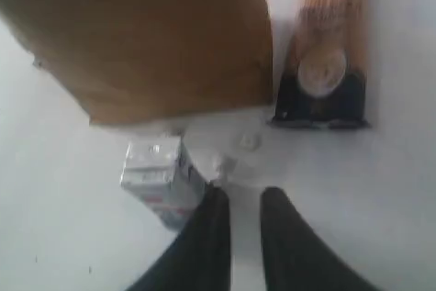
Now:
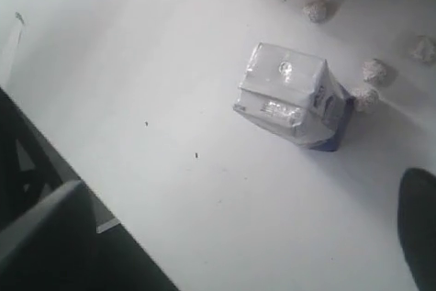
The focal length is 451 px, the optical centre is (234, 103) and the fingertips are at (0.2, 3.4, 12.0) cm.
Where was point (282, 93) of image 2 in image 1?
[155, 163]
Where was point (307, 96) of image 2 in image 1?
[173, 160]
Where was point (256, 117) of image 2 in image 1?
[139, 187]
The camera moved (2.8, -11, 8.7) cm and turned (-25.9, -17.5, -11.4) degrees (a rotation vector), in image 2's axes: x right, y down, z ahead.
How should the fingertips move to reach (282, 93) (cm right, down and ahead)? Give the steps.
Match in image 1: (155, 163)
Lens distortion: small
Without the rotation = (155, 163) rotated by (25.9, 17.5, 11.4) degrees = (306, -50)
Parallax in y = -50 - 93 = -143 px
Pixels from centre = -50 - 103 = -153 px
Depth = (focal length * move down - pixels from centre * move ahead) / parallax = (451 * (-11) - (-153) * 8.7) / (-143) = (-4961 - (-1331.1)) / (-143) = -3629.9 / (-143) = 25.4 cm
Right of the camera = (x - centre x) * depth / focal length = (282 - 234) * 25.4 / 451 = 2.7 cm
Down from the camera = (y - centre y) * depth / focal length = (93 - 103) * 25.4 / 451 = -0.6 cm
From the fingertips = (right, down, depth) - fingertips = (2.7, -0.6, 25.4) - (0.2, 3.4, 12.0) = (2.5, -4.0, 13.4) cm
Would closing now pinch that exact spot? no
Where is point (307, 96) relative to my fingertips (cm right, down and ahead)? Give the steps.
Match in image 1: (173, 160)
Lens distortion: small
Without the rotation = (173, 160) rotated by (25.9, 17.5, 11.4) degrees = (325, -50)
Parallax in y = -50 - 96 = -146 px
Pixels from centre = -50 - 103 = -153 px
Depth = (focal length * move down - pixels from centre * move ahead) / parallax = (451 * (-11) - (-153) * 8.7) / (-146) = (-4961 - (-1331.1)) / (-146) = -3629.9 / (-146) = 24.9 cm
Right of the camera = (x - centre x) * depth / focal length = (307 - 234) * 24.9 / 451 = 4.0 cm
Down from the camera = (y - centre y) * depth / focal length = (96 - 103) * 24.9 / 451 = -0.4 cm
From the fingertips = (right, down, depth) - fingertips = (4.0, -0.4, 24.9) - (0.2, 3.4, 12.0) = (3.8, -3.8, 12.9) cm
Would closing now pinch that exact spot? no
